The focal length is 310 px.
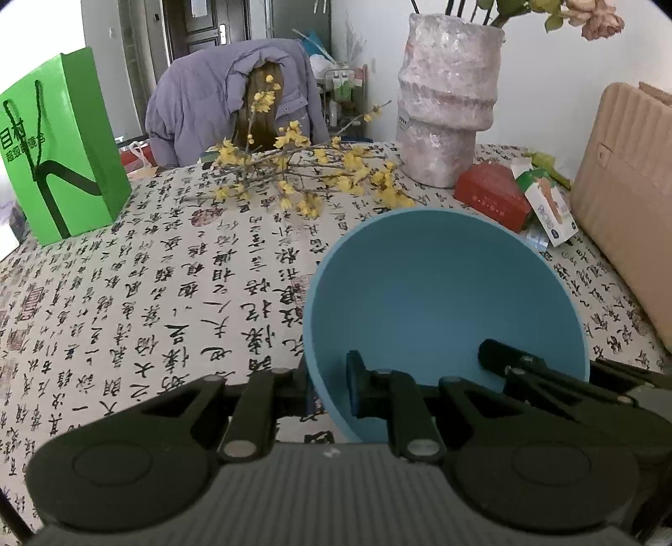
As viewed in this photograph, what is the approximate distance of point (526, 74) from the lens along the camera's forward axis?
0.552 metres

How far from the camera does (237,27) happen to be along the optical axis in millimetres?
3293

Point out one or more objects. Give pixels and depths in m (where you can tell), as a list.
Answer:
- green bag (63, 147)
- pink vase (445, 105): 0.342 m
- calligraphy-print tablecloth (147, 303): 0.293 m
- yellow flower branch (294, 177): 0.464 m

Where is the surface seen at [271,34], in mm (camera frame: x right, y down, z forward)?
(-561, -2254, 2194)

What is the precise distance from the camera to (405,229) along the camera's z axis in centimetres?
19.1

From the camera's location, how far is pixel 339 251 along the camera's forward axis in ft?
0.545

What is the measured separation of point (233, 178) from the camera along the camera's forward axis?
18.48 inches

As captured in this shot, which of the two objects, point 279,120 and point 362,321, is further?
point 279,120

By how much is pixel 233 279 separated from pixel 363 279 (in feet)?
0.573

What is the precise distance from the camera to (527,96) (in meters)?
0.581

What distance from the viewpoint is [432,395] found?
94mm

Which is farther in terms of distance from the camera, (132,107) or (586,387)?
(132,107)

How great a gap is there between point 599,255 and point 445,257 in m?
0.350

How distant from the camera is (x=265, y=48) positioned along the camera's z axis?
81.4 cm

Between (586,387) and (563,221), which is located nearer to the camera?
(586,387)

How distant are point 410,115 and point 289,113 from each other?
26.86 inches

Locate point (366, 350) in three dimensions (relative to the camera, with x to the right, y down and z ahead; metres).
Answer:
(0.021, 0.044, 0.190)

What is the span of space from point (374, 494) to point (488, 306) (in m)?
0.184
